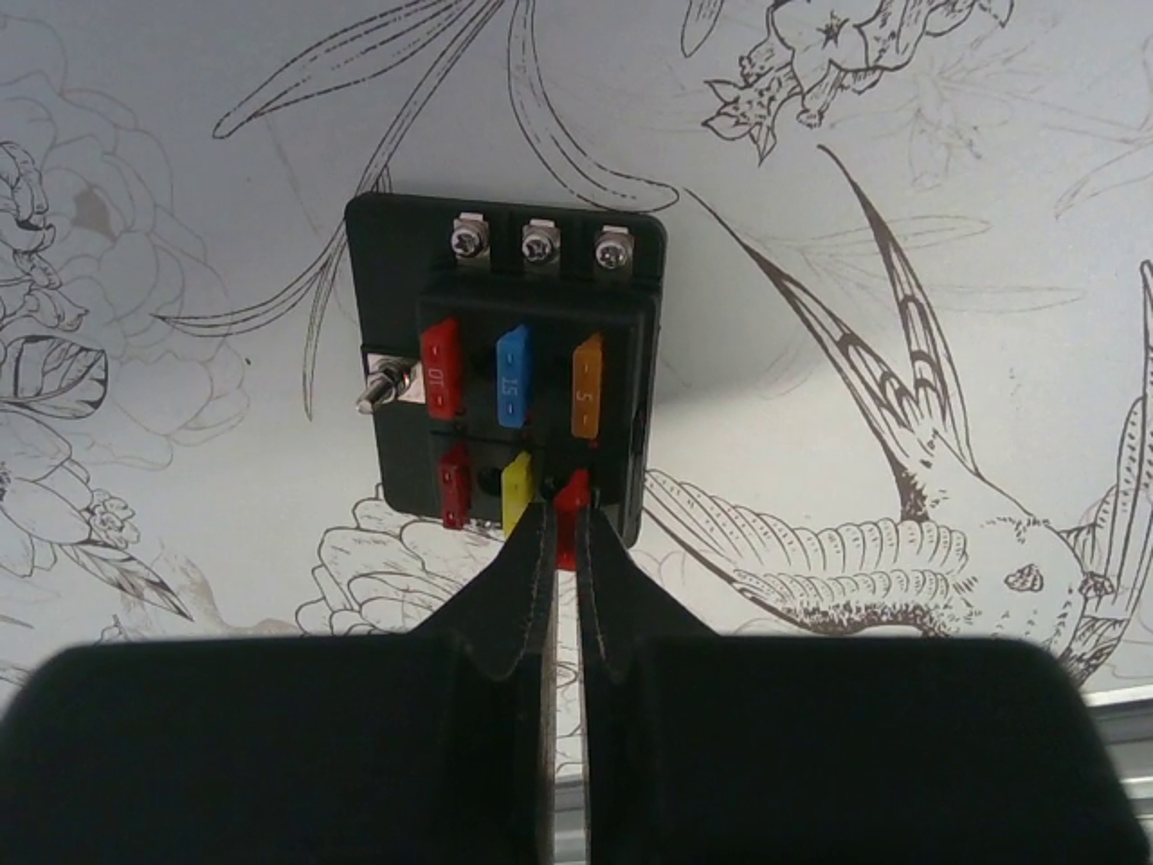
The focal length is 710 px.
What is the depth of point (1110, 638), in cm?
17.1
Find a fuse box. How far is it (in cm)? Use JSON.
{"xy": [514, 370], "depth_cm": 13.9}
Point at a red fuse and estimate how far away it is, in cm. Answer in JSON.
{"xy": [566, 534], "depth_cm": 12.2}
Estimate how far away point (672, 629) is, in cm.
8.1
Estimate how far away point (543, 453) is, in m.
0.154
